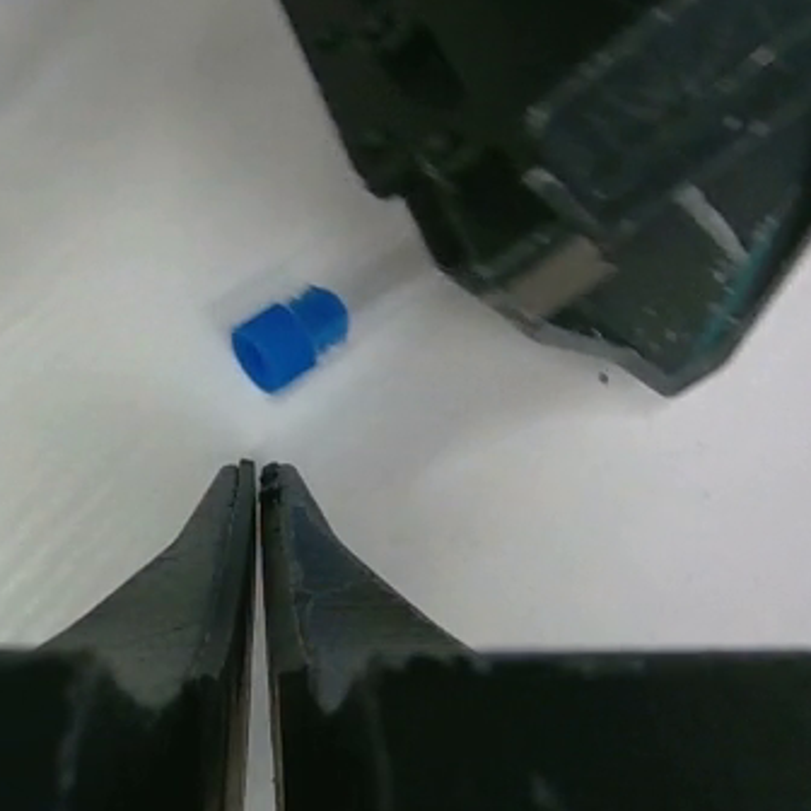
Planning a pinch grasp on the blue cap at (288, 336): how wide is it? Reply in plain English. Answer: In reality, the blue cap at (288, 336) is 12 mm wide.
How long is the blue cap at (288, 336), measured along its longest visible side? Reply in plain English. Answer: A ruler laid along the blue cap at (288, 336) would read about 20 mm.
